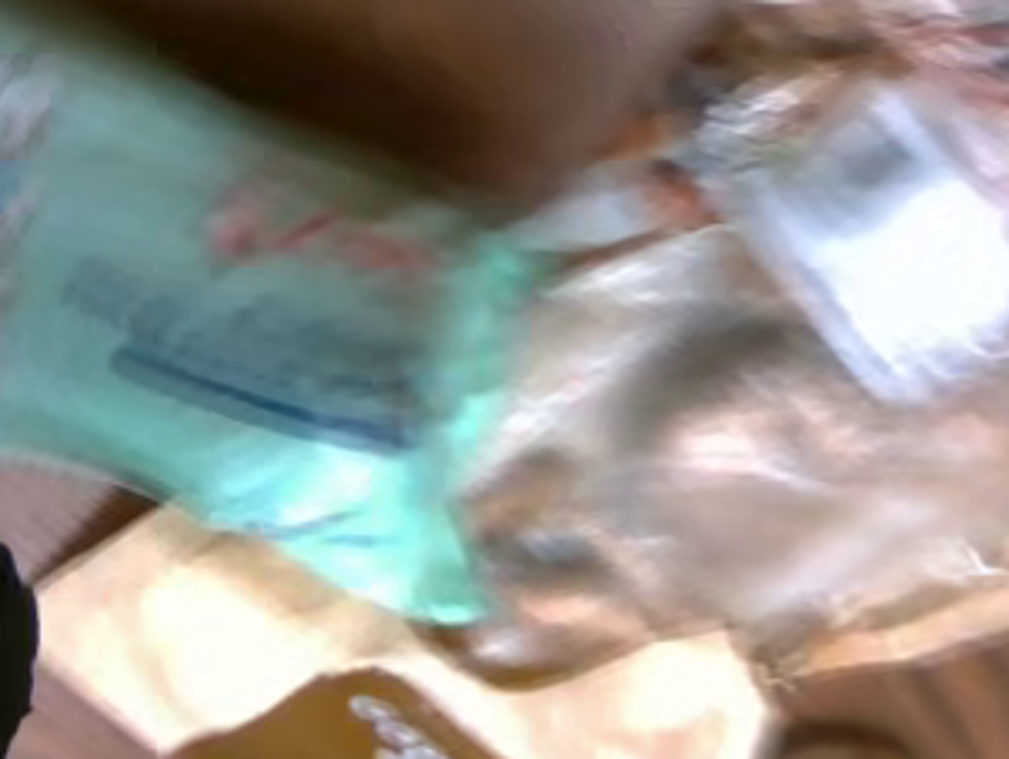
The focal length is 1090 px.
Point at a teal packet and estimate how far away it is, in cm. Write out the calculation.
Position in the image: (152, 295)
Edge pixels: (112, 477), (239, 107)
Size in pixels = sqrt((239 - 112)**2 + (477 - 107)**2) = 391 px
Physical size ~ 6.4 cm
Distance from the camera = focal length * physical size / size in pixels = 1090 * 6.4 / 391 = 17.8 cm
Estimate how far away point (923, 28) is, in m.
0.208
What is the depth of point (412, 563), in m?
0.187
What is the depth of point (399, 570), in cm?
18.7
